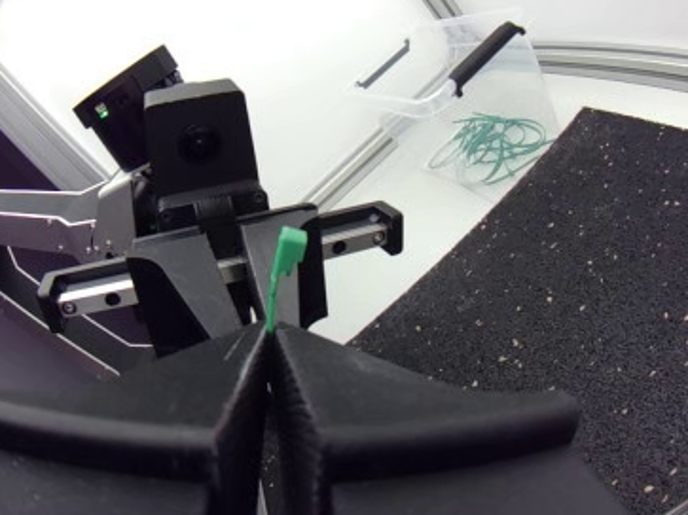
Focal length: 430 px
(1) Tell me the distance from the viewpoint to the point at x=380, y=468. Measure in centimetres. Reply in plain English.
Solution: In this image, the depth of the point at x=380, y=468 is roughly 4.1cm.
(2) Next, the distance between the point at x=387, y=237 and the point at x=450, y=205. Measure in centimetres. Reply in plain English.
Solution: A straight line from the point at x=387, y=237 to the point at x=450, y=205 would be 39.7cm long.
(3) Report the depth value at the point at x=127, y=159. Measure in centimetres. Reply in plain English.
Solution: The depth of the point at x=127, y=159 is 21.5cm.
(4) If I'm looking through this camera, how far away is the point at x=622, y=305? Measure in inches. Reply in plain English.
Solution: Seen from the camera, the point at x=622, y=305 lies at a depth of 12.0in.
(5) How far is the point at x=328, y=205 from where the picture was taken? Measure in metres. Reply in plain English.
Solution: In camera coordinates, the point at x=328, y=205 has a depth of 0.808m.
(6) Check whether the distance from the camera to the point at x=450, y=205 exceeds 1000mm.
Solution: no
